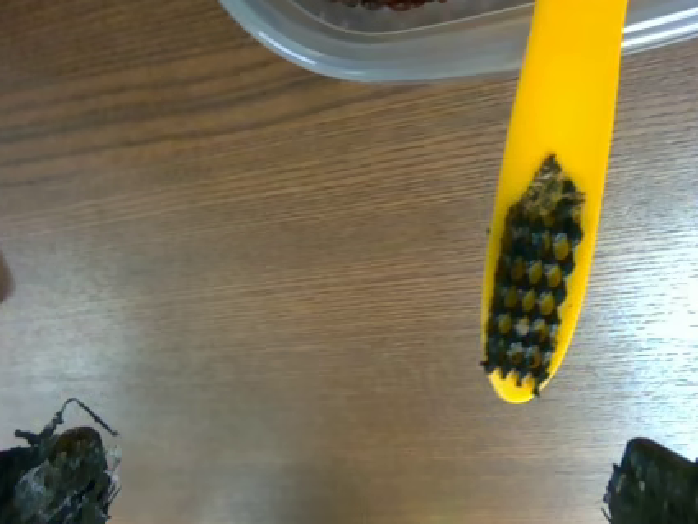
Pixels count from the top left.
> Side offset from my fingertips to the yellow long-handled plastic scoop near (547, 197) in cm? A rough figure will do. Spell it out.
Right: three centimetres
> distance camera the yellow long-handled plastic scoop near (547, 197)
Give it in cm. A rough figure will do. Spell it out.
Ten centimetres
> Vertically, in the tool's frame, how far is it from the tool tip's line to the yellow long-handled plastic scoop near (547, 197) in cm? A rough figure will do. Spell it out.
Up: four centimetres
